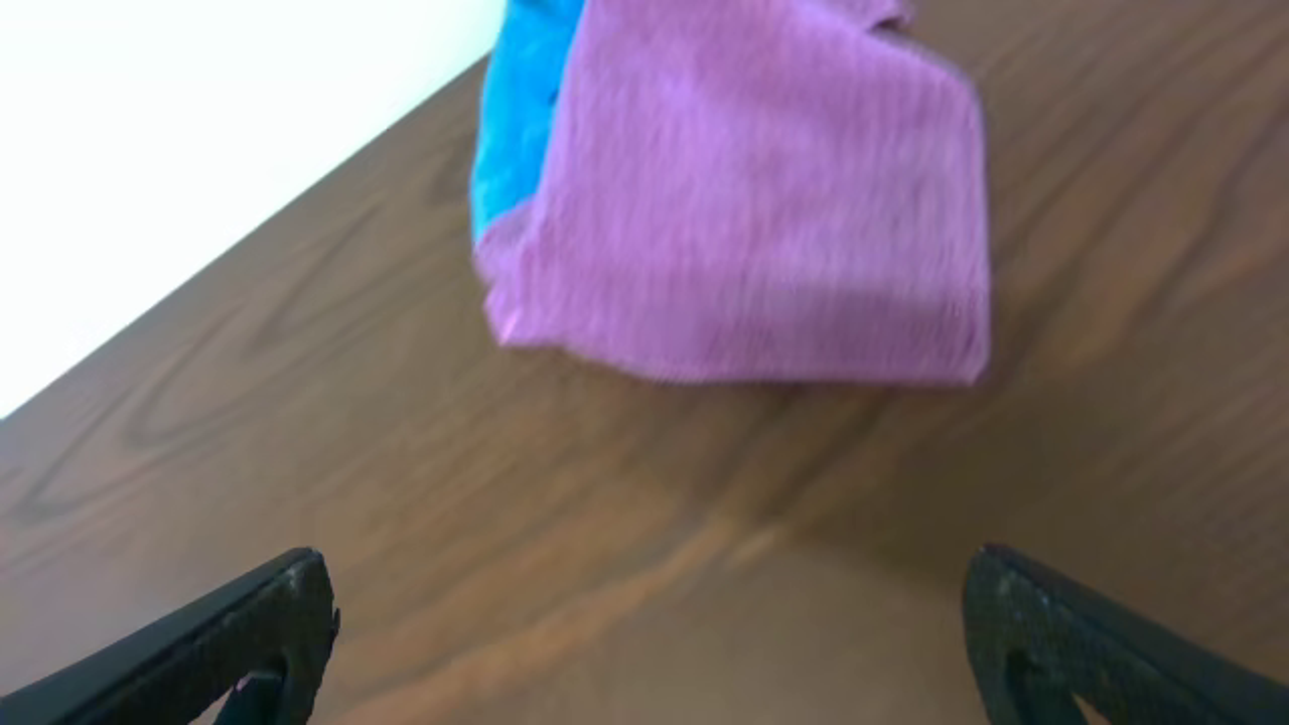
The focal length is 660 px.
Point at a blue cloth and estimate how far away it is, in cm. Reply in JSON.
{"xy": [520, 121], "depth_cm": 30.6}
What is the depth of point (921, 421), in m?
0.205
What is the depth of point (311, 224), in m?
0.406
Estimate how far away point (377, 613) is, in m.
0.260
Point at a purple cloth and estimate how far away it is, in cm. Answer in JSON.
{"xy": [756, 210], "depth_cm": 24.4}
